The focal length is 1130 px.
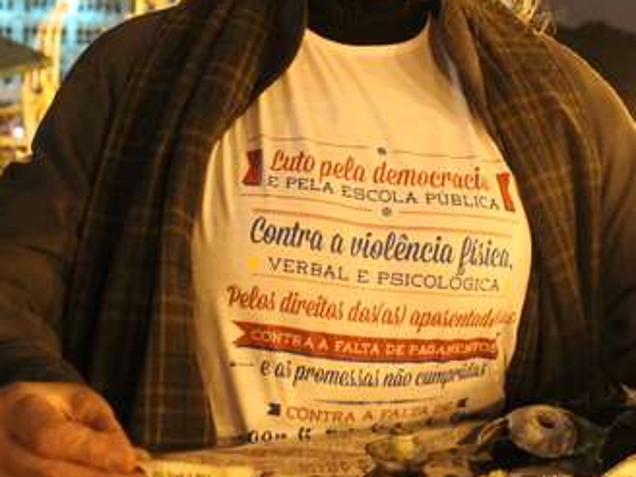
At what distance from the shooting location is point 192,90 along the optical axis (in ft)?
5.50

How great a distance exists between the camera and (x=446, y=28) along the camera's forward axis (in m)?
1.88

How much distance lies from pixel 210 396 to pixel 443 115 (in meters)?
0.58

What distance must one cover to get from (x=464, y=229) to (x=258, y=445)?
1.53 feet

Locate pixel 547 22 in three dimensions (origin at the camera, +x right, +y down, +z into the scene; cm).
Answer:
(46, -43, 224)

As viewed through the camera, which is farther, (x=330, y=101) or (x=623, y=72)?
(x=623, y=72)

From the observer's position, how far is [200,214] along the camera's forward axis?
1.67 metres

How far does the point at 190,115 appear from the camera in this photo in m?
1.65

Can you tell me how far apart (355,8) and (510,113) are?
319 mm

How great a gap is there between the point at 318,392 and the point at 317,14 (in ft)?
2.06

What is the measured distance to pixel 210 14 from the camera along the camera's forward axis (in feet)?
5.84

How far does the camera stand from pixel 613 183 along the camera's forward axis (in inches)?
73.7

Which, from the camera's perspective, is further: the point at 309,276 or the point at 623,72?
the point at 623,72

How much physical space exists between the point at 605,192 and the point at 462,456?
0.56 metres

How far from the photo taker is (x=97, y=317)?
159 cm

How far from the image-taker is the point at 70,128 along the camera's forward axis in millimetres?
1644

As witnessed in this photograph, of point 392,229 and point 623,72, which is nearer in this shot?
point 392,229

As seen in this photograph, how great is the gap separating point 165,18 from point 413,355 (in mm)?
651

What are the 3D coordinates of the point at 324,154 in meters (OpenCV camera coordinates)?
(0.01, -0.13, 1.75)

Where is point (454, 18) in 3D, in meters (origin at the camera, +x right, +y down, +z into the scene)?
(0.23, -0.37, 1.89)

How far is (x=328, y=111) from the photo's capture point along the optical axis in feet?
5.82
